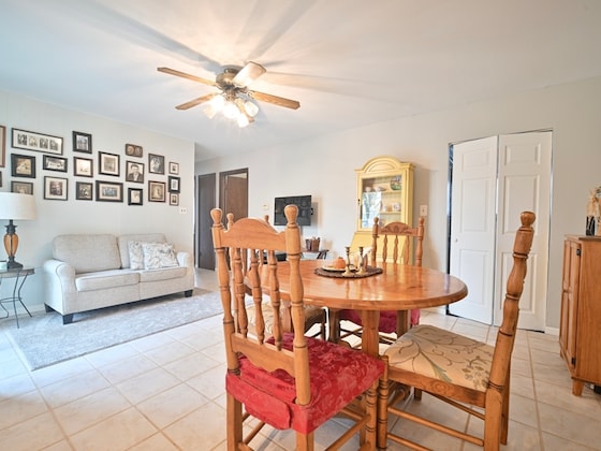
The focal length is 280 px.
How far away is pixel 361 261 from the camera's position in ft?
5.48

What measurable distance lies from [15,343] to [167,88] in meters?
2.65

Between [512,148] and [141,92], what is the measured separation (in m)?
3.85

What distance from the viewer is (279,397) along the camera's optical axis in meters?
1.03

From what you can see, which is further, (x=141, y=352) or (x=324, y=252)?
(x=324, y=252)

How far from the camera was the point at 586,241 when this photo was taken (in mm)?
1710

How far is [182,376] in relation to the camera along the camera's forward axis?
1995 mm

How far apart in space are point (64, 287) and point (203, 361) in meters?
1.79

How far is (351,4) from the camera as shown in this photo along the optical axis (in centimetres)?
170

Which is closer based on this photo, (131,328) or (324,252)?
(131,328)

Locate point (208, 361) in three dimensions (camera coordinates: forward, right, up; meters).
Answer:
(2.21, -0.71, -1.05)

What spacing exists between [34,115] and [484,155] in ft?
16.5

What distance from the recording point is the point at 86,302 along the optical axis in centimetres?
297

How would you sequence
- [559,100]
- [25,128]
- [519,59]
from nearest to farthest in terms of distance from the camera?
[519,59] → [559,100] → [25,128]

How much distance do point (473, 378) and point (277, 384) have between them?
78 centimetres

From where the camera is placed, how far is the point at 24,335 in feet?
8.50

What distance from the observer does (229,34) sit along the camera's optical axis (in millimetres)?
1993

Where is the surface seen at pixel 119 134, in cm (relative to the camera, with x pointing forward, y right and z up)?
(394, -249, 125)

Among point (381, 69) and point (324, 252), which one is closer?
point (381, 69)

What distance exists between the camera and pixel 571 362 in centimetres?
185

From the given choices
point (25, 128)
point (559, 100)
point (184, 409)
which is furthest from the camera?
point (25, 128)

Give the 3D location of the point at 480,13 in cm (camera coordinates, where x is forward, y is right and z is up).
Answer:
(176, 112, 131)

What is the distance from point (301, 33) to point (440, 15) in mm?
893
